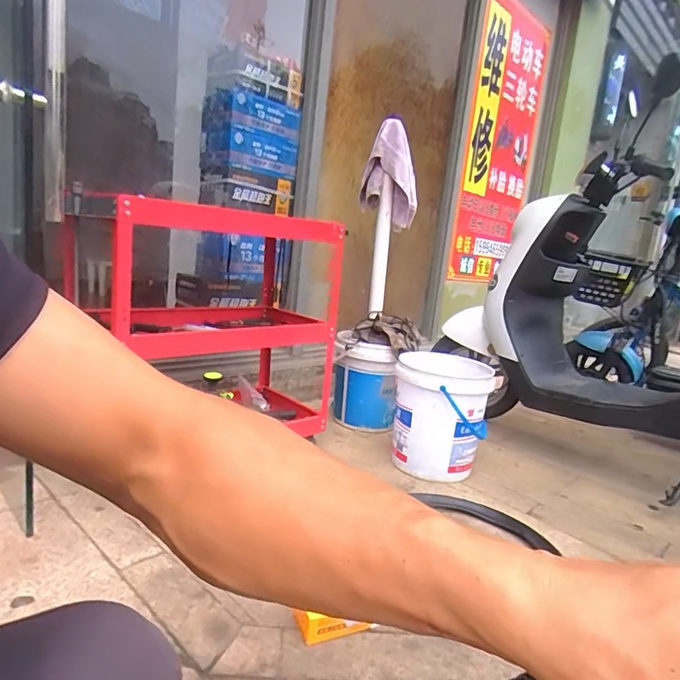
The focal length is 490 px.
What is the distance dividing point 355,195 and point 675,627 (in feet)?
5.938

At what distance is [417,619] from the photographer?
0.653 feet

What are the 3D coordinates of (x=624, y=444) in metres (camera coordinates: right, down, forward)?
(1.057, 0.388, 1.804)

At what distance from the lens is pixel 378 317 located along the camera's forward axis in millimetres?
1634

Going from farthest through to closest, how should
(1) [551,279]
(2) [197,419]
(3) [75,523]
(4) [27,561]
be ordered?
(1) [551,279], (3) [75,523], (4) [27,561], (2) [197,419]

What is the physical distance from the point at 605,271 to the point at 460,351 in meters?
0.764

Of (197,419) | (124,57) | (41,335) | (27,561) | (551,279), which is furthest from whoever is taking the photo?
(551,279)

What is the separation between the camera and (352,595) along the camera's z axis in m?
0.209

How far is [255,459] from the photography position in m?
0.237

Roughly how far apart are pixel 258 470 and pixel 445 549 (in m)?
0.093

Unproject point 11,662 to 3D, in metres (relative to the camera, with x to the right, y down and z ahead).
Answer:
(-0.207, 0.204, 0.306)

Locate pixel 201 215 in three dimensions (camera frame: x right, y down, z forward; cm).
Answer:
(-29.5, -26.6, 103.2)

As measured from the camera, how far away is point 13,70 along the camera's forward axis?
0.754 meters

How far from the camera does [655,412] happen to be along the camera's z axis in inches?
54.60

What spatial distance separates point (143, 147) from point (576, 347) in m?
1.837

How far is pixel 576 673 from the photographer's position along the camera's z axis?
0.535 ft

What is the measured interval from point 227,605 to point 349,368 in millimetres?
891

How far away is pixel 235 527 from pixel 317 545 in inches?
1.65

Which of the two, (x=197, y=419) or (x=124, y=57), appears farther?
(x=124, y=57)

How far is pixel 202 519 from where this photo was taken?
0.774 ft

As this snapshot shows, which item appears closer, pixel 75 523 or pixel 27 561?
pixel 27 561

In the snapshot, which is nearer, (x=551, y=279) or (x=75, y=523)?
(x=75, y=523)

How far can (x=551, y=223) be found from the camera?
1.531 metres
